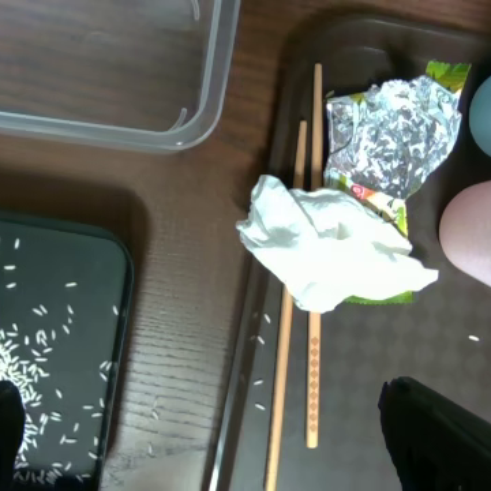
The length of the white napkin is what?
0.098 meters
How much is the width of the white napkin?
0.063 meters
